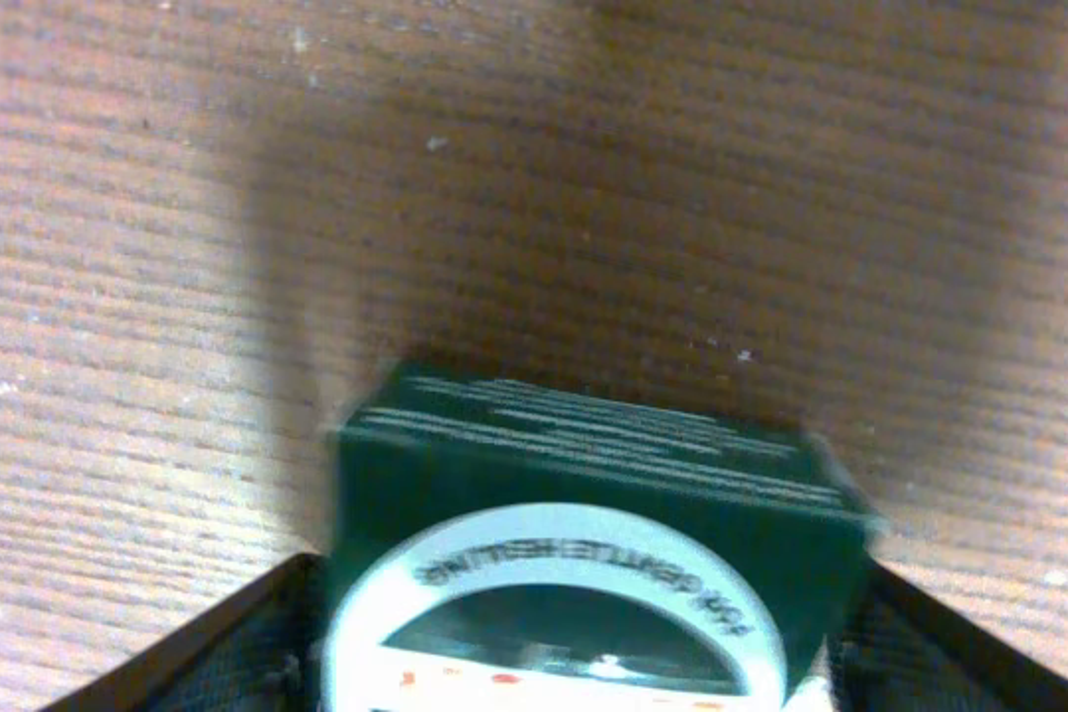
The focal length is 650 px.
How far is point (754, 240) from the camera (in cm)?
8.7
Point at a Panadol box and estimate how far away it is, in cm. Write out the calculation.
Pixel: (600, 552)
Edges: (337, 535), (866, 565)
Apparent size = √((866 - 337)² + (565 - 535)²) = 530 px
Physical size ≈ 5.9 cm
Depth = focal length × physical size / apparent size = 650 × 5.9 / 530 = 7.2 cm
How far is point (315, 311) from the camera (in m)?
0.091
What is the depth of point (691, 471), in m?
0.075
